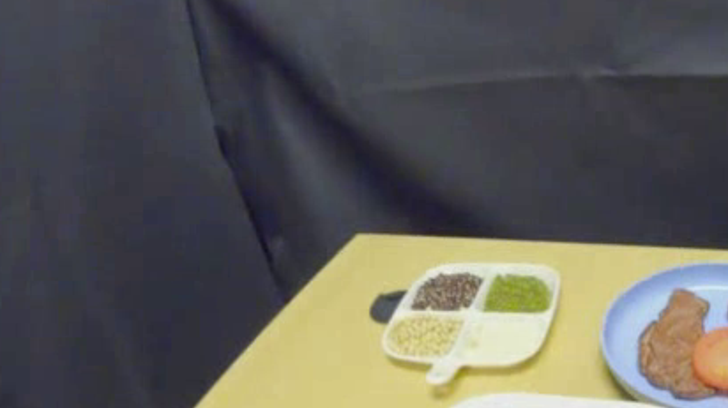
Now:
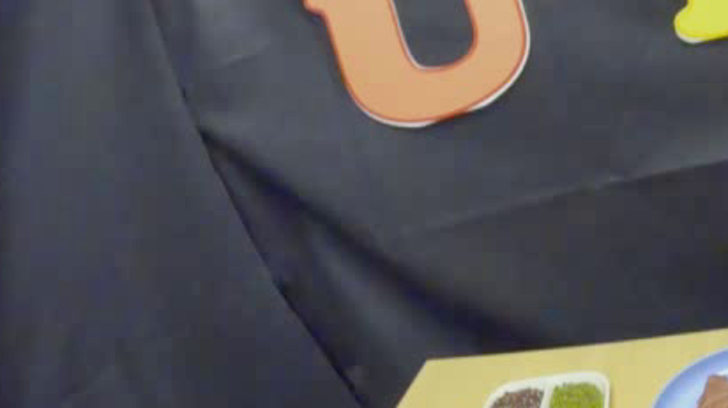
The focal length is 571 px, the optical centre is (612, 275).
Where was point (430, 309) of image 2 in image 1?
[372, 180]
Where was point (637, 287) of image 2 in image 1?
[600, 196]
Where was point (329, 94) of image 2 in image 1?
out of view
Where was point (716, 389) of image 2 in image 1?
[681, 304]
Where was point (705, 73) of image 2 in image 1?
out of view
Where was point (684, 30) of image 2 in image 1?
out of view
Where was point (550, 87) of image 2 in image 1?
out of view
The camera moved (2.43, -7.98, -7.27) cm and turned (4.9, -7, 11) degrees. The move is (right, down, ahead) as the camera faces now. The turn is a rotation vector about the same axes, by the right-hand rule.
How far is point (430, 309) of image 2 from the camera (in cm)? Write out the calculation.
Match in image 1: (372, 180)
Lens distortion: too large to triangulate
Depth by eye: about 89.7 cm
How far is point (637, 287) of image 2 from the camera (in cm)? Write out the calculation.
Match in image 1: (600, 196)
Lens distortion: too large to triangulate
Depth by eye: about 84.1 cm
